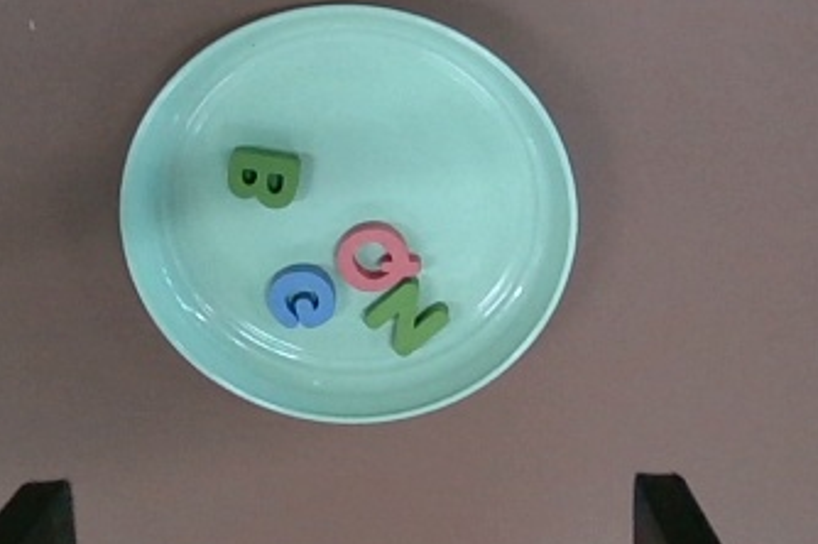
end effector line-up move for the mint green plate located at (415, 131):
1.2cm to the right; 3.7cm up
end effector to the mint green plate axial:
26.2cm
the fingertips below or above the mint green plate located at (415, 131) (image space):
below
